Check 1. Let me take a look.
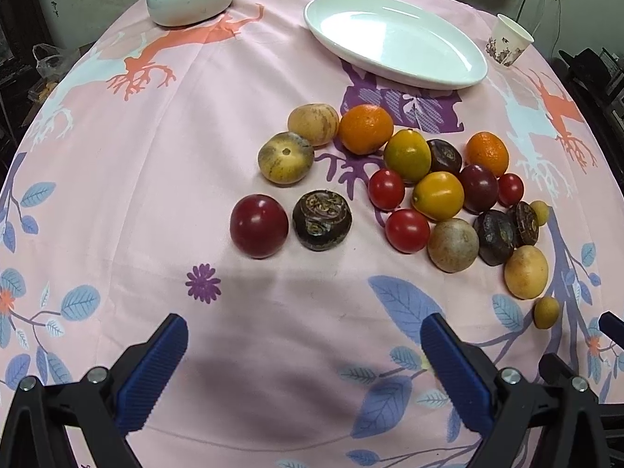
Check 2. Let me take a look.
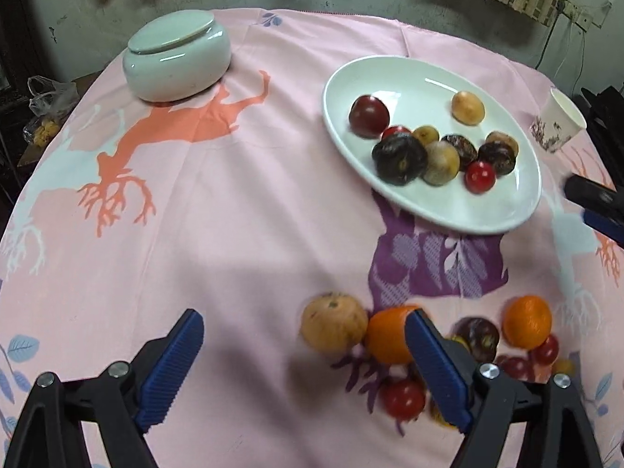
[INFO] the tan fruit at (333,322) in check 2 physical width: 4.2 centimetres
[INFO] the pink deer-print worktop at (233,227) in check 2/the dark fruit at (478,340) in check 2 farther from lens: The pink deer-print worktop
